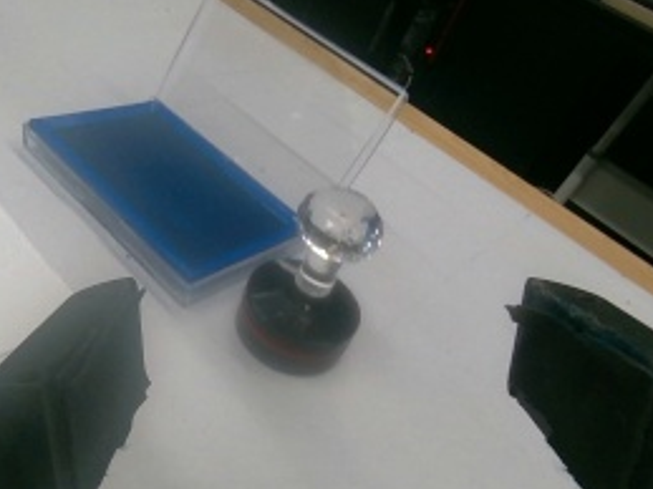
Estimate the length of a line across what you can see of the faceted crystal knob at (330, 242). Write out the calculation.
Real span ≈ 3.0 cm
Edge pixels: (302, 241), (380, 244)
Apparent span = √((380 - 302)² + (244 - 241)²) = 78 px
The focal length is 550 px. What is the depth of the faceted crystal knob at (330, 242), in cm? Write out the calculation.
Depth = focal length × real span / apparent span = 550 × 3.0 / 78 = 21.2 cm
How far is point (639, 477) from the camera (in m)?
0.071
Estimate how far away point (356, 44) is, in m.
1.552
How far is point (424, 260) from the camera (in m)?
0.333
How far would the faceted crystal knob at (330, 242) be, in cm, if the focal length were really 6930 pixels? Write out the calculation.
Depth = focal length × real span / apparent span = 6930 × 3.0 / 78 = 266.5 cm
